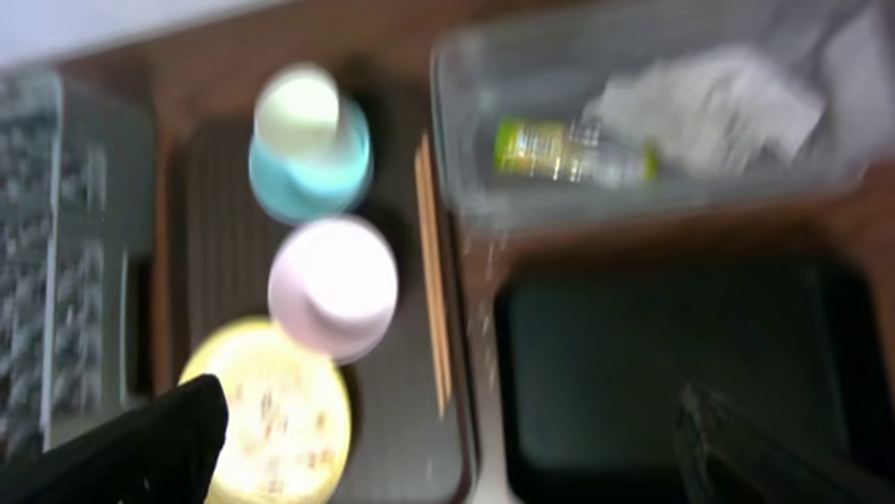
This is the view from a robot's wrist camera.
- Would a 20 cm advance along the gripper axis move the fingertips beyond the level of the light blue bowl seen at (305, 191)? Answer in JSON.
- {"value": false}
- Right or left — which way should the gripper go to back away from the pale yellow plate seen at (246, 350)? Answer in JSON.
- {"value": "right"}
- As the picture shows it, must the light blue bowl seen at (305, 191) be moved right or left so that it lines up with the unmoving gripper? Answer in JSON.
- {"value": "right"}
- Which way in the image, up or down, should the robot move the light blue bowl seen at (305, 191) to put it at the pale yellow plate seen at (246, 350)? Answer in JSON.
- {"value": "down"}
